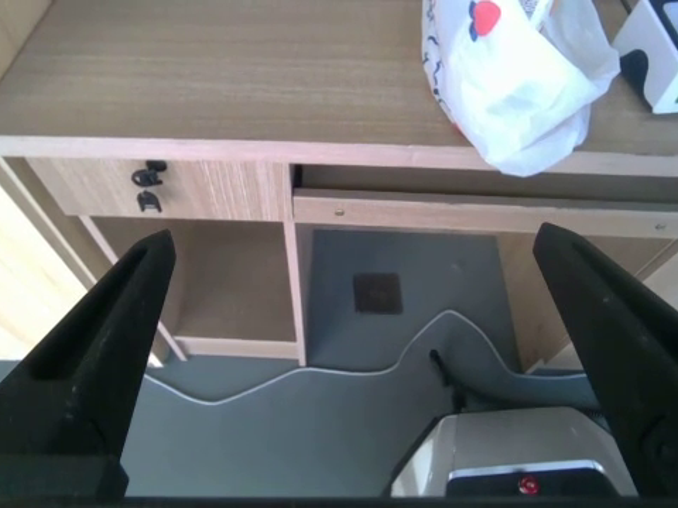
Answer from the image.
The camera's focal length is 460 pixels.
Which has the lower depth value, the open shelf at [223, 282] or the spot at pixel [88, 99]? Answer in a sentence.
When the open shelf at [223, 282] and the spot at pixel [88, 99] are compared by distance to the camera, the closer is the spot at pixel [88, 99].
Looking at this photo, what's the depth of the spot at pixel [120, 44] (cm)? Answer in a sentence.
Measured from the camera, the spot at pixel [120, 44] is 50.2 cm away.
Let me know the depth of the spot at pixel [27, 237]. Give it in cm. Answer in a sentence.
Seen from the camera, the spot at pixel [27, 237] lies at a depth of 55.7 cm.
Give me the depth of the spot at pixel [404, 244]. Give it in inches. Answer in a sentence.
The spot at pixel [404, 244] has a depth from the camera of 46.9 in.
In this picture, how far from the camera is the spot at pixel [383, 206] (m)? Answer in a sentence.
The distance between the lens and the spot at pixel [383, 206] is 0.532 m.
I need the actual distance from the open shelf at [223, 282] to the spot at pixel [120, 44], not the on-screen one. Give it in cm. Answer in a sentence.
The distance from the open shelf at [223, 282] to the spot at pixel [120, 44] is 55.9 cm.
